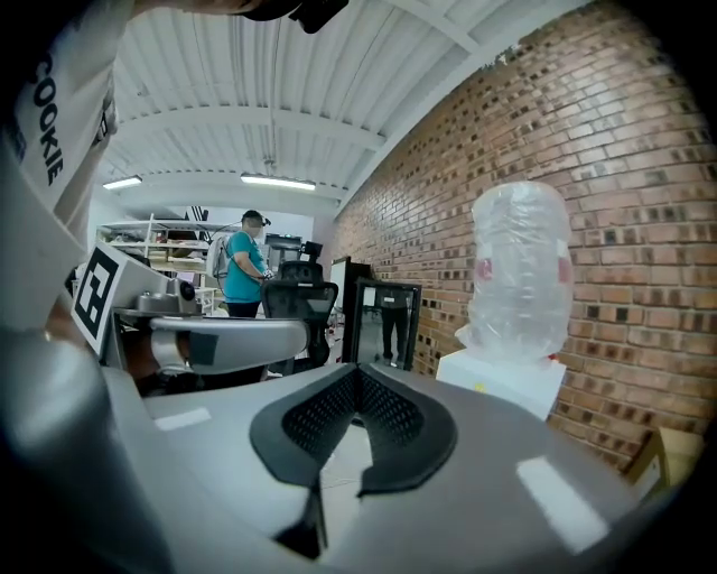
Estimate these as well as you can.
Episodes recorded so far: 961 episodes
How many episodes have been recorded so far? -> So far, 961 episodes have been recorded.
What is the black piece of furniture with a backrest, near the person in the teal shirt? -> An office chair
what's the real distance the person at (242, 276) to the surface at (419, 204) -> 1.50 m.
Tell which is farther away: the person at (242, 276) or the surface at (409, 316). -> The person at (242, 276).
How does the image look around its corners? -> Dark, with fisheye distortion
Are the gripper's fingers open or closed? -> Closed, with the tips together
